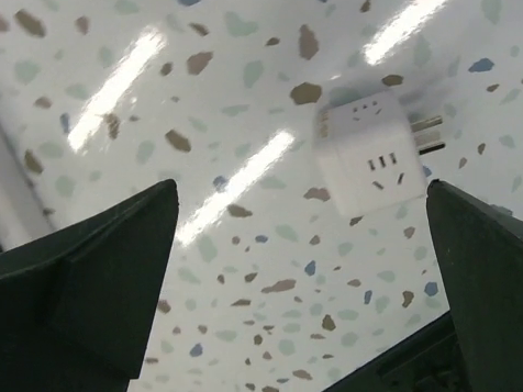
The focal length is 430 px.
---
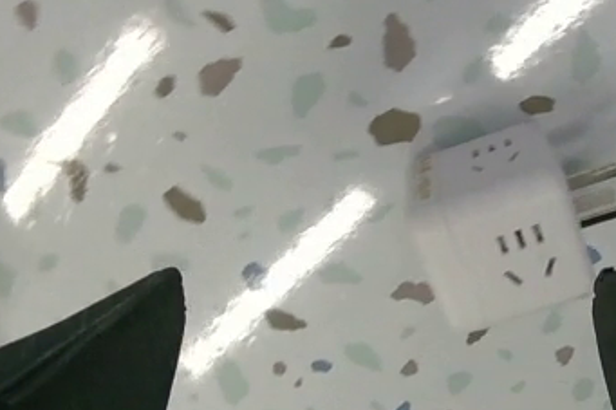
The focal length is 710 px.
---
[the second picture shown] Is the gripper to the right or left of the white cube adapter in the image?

left

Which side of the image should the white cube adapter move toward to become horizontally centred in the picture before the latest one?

left

